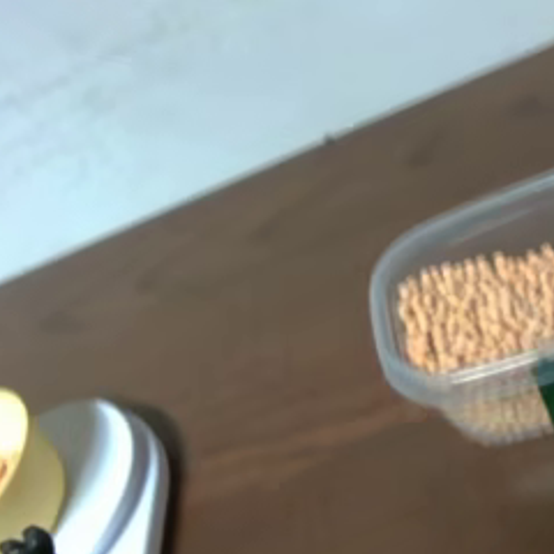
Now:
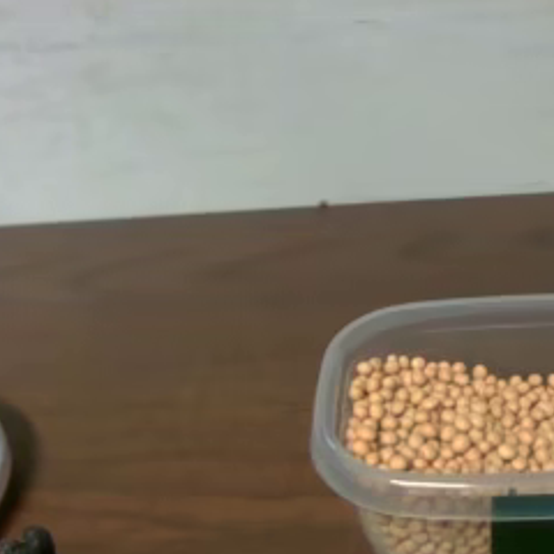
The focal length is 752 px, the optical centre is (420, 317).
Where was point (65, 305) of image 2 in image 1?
[149, 306]
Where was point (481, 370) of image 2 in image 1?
[500, 258]
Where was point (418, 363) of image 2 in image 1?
[447, 270]
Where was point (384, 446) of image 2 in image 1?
[439, 353]
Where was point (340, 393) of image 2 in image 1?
[391, 321]
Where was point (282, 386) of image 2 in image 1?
[348, 318]
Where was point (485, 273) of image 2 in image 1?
[488, 158]
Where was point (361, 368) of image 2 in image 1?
[402, 293]
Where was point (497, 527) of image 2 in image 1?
[543, 389]
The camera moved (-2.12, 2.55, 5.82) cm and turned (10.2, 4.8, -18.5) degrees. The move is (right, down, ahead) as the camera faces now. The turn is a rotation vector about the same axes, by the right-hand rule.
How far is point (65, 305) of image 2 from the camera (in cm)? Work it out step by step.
Match in image 1: (149, 306)
Lens distortion: small
Without the rotation = (149, 306) rotated by (-10.2, -4.8, 18.5) degrees = (72, 341)
Parallax in y = 341 - 305 = 36 px
Pixels from centre = 341 - 317 = 24 px
Depth = (focal length × move down - pixels from centre × move ahead) / parallax = (752 × 2.55 - 24 × 5.82) / 36 = (1917.6 - 139.68) / 36 = 1777.92 / 36 = 49.4 cm
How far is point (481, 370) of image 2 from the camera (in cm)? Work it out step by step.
Match in image 1: (500, 258)
Lens distortion: small
Without the rotation = (500, 258) rotated by (-10.2, -4.8, 18.5) degrees = (431, 408)
Parallax in x = 431 - 481 = -50 px
Pixels from centre = 431 - 420 = 11 px
Depth = (focal length × move right - pixels from centre × move ahead) / parallax = (752 × (-2.12) - 11 × 5.82) / (-50) = (-1594.24 - 64.02) / (-50) = -1658.26 / (-50) = 33.2 cm
